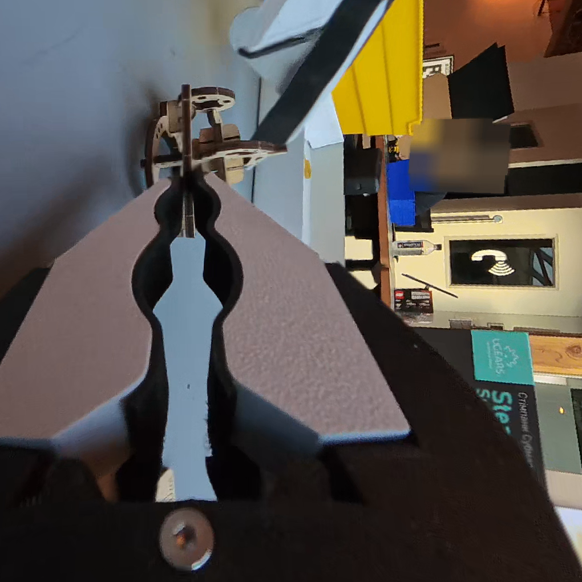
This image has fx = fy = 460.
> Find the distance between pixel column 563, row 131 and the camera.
182 inches
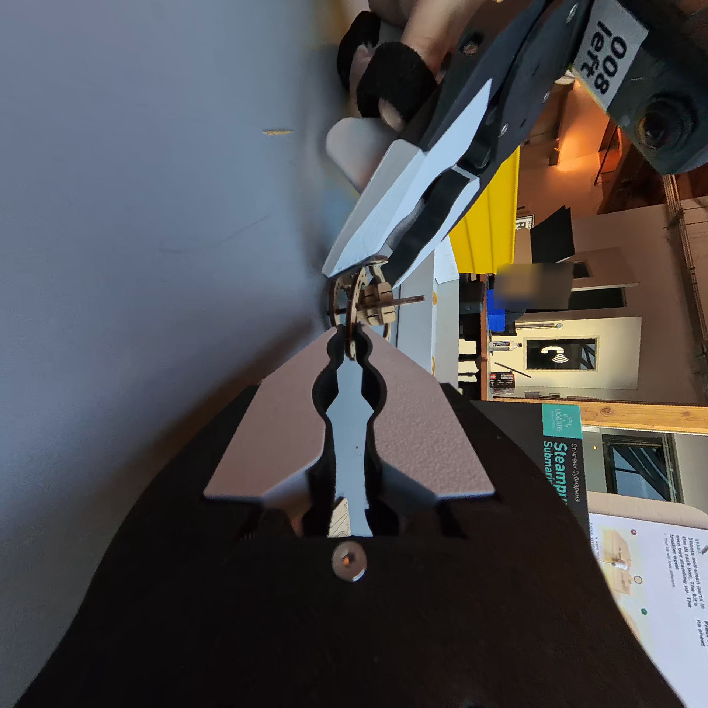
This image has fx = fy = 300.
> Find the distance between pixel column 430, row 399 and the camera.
4 inches
